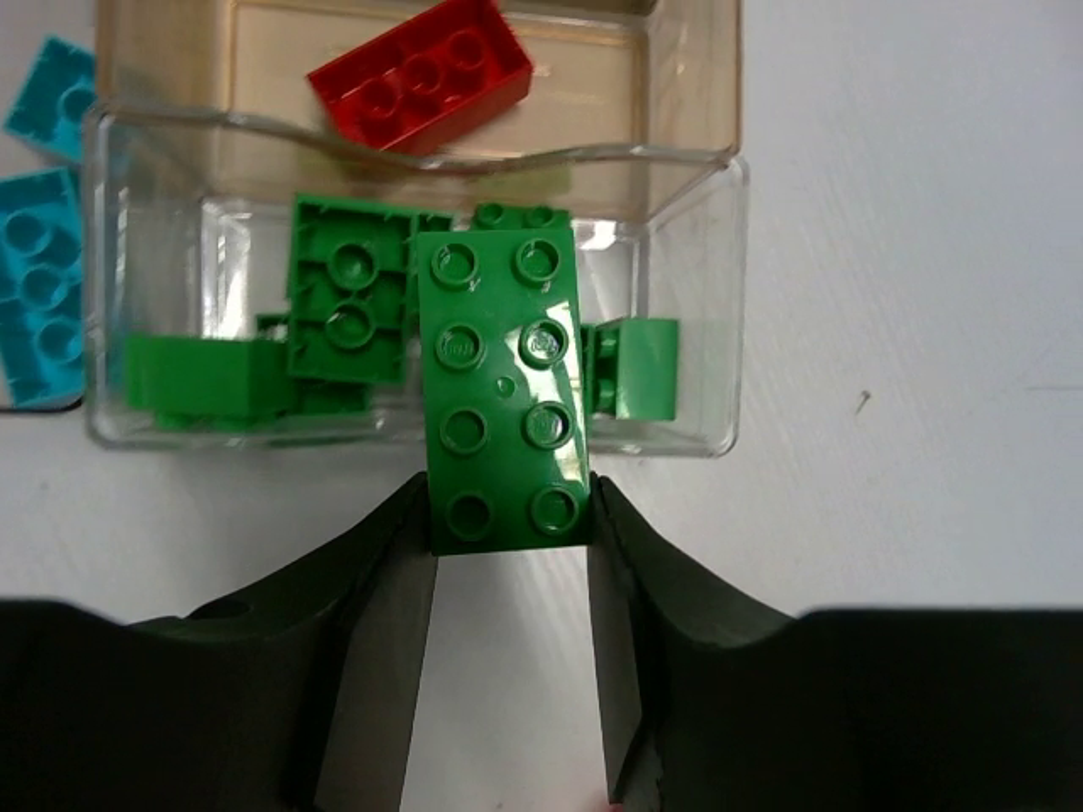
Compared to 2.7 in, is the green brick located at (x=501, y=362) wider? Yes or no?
no

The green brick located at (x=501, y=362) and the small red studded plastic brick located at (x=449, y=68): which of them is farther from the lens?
small red studded plastic brick

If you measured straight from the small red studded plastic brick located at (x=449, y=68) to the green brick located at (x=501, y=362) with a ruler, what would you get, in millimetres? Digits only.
128

